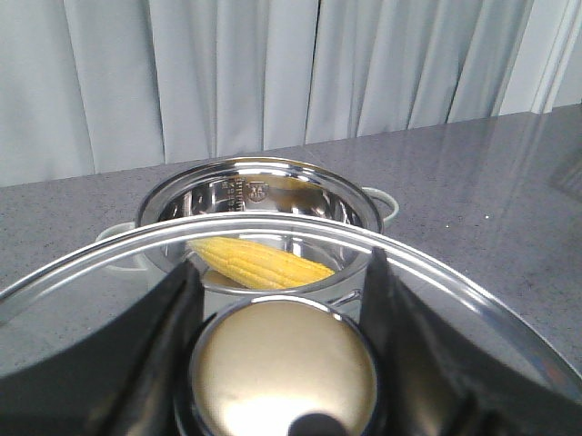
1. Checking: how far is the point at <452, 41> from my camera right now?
93.3 cm.
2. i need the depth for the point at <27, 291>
18.0 cm.
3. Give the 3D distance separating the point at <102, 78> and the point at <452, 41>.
68.6 cm.
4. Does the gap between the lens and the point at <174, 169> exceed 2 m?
No.
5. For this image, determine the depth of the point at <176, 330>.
9.4 cm.
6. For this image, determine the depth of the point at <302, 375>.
9.0 cm.
